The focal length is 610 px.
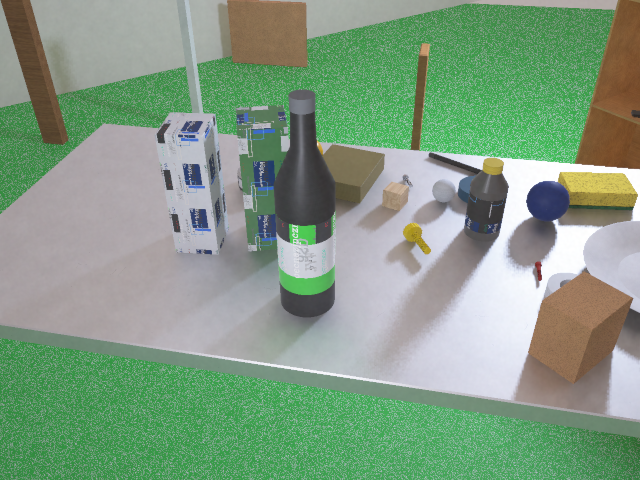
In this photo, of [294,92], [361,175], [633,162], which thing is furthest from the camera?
[633,162]

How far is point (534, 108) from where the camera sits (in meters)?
3.323

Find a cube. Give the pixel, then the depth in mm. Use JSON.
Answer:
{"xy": [395, 196], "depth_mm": 1022}

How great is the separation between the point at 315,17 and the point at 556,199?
3.653 metres

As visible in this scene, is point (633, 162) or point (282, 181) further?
point (633, 162)

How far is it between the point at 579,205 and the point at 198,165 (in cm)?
63.6

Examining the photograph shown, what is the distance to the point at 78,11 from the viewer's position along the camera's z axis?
3.388m

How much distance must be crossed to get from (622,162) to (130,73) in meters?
2.825

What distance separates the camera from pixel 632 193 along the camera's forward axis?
1.013 metres

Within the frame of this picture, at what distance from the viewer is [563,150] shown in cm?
292.6

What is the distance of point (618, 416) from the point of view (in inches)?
27.11

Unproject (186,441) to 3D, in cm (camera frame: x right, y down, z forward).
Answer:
(-35.4, 53.4, 161.9)

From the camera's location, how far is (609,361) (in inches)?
29.75

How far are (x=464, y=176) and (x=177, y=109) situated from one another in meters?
2.537

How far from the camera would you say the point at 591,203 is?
1.027 meters

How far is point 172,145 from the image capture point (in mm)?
835

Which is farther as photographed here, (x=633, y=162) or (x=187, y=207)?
(x=633, y=162)

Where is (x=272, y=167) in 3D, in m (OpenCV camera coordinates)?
(-0.067, -0.103, 0.865)
